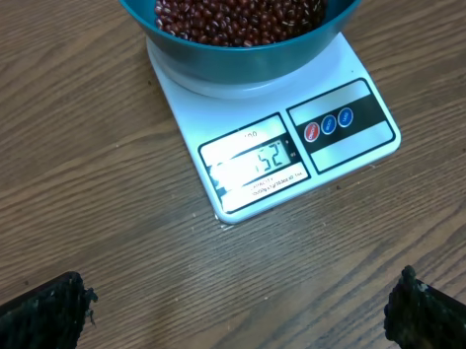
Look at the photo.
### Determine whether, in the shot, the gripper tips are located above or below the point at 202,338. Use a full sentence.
In the shot, the gripper tips are above the point at 202,338.

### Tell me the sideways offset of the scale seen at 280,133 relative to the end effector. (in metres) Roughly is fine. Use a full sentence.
Measured left/right from the fingertips, the scale seen at 280,133 sits 0.03 m right.

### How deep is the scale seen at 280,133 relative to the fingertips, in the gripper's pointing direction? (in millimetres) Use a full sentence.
The remaining forward travel before the fingers are even with the scale seen at 280,133 is 160 mm.

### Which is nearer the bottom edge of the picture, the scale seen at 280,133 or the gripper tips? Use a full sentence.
The gripper tips are nearer the bottom of the picture than the scale seen at 280,133.

